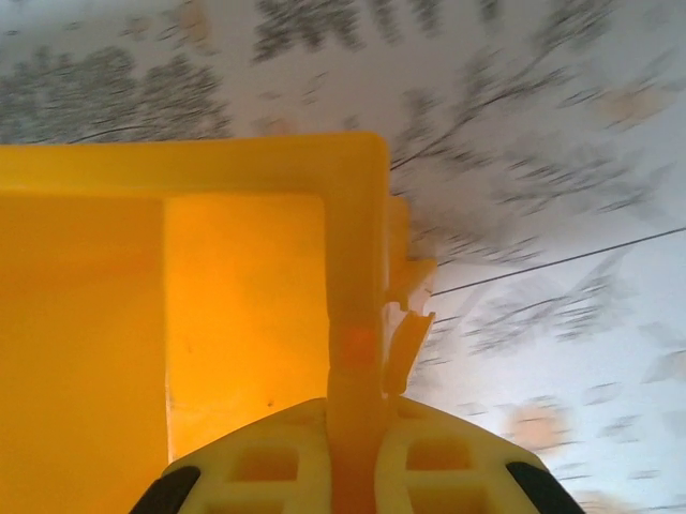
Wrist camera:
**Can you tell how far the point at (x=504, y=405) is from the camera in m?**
It's about 0.137 m away.

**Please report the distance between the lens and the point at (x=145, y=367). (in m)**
About 0.161 m.

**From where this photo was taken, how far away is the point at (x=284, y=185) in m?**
I'd estimate 0.066 m.

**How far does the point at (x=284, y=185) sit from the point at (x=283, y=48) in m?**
Close to 0.105 m.

